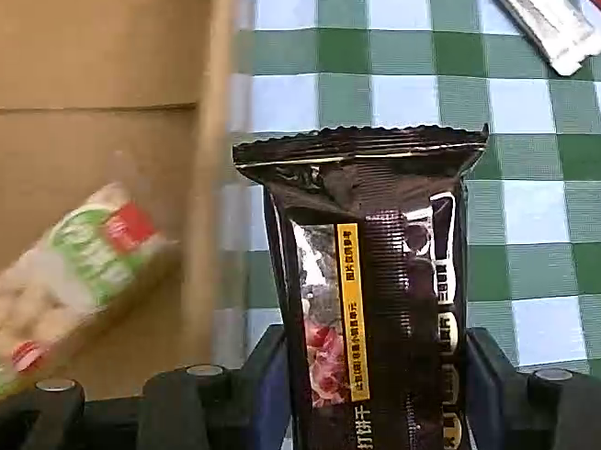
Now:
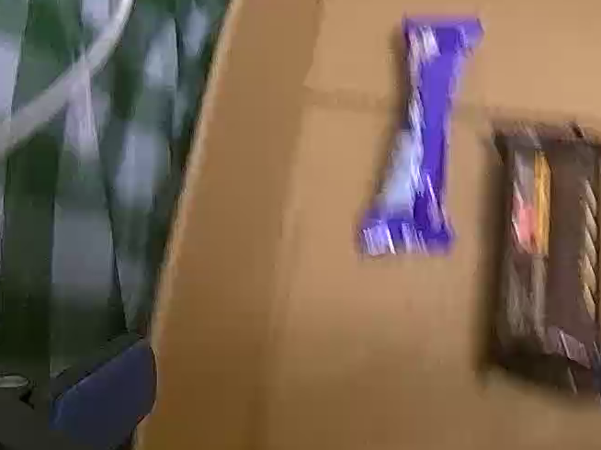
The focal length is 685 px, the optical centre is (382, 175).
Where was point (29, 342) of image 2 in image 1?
out of view
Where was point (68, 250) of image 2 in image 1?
out of view
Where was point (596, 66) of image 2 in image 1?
out of view
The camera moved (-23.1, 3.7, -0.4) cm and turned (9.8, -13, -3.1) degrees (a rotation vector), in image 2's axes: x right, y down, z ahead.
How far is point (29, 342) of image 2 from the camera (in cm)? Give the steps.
In image 1: out of view, so can't triangulate
Depth by eye: about 21.5 cm
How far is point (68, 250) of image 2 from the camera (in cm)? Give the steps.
In image 1: out of view, so can't triangulate
Depth by eye: about 24.4 cm
